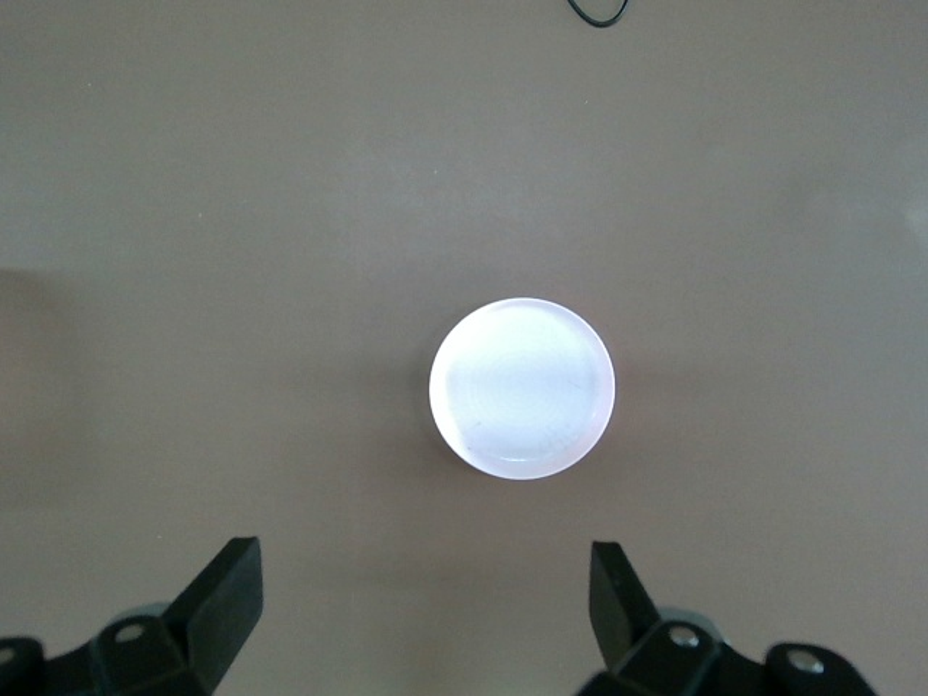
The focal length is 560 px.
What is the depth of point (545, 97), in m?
0.545
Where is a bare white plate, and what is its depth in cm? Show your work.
Pixel: (524, 377)
Edge pixels: (457, 453), (587, 324)
Span in pixels = √((587 − 457)² + (453 − 324)²) = 183 px
True span ≈ 18.5 cm
Distance from the camera = focal length × true span ÷ span in pixels = 560 × 18.5 ÷ 183 = 56.6 cm
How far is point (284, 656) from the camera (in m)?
0.623
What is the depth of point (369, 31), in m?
0.539
